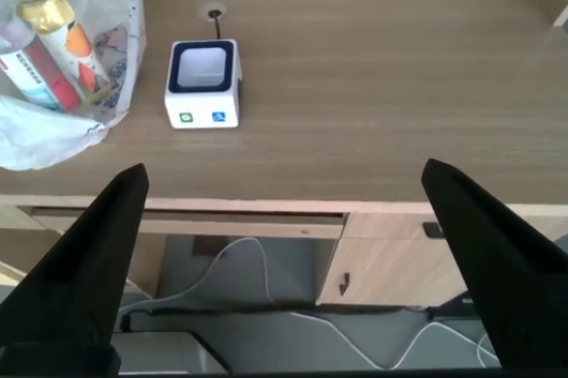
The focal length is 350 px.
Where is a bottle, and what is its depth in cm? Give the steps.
Position in the image: (15, 47)
Edge pixels: (1, 68), (40, 39)
Size in pixels = sqrt((40 - 1)^2 + (68 - 39)^2) = 49 px
Actual size: about 5.4 cm
Depth = focal length * actual size / size in pixels = 350 * 5.4 / 49 = 38.6 cm
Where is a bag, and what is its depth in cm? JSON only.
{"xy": [27, 137], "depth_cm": 42.6}
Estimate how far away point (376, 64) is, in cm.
55.4
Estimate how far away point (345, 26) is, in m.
0.605
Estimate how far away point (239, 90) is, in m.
0.533
